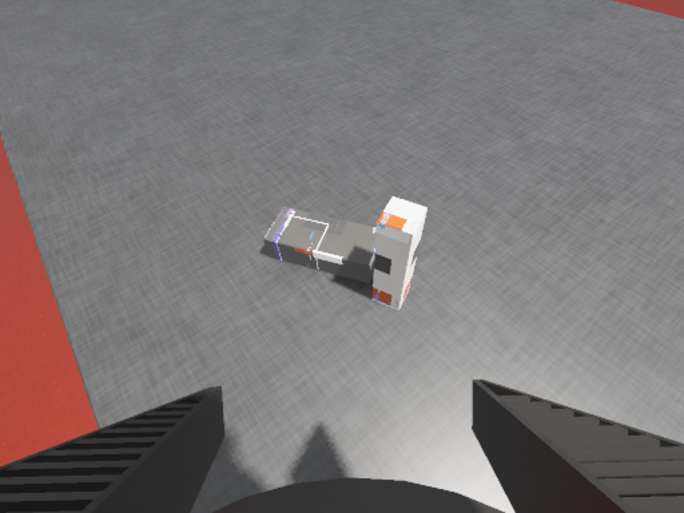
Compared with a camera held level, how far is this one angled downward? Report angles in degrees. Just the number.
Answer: 53
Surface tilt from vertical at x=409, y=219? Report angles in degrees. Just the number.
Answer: 89
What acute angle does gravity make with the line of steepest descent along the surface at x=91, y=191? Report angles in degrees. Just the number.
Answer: 90
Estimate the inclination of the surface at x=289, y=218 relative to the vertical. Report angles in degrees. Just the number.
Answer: 90
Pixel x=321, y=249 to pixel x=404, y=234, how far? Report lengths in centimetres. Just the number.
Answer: 9.9
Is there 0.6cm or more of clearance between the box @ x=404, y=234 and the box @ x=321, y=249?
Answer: yes
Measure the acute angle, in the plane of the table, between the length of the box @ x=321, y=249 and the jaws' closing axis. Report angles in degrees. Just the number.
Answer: 20
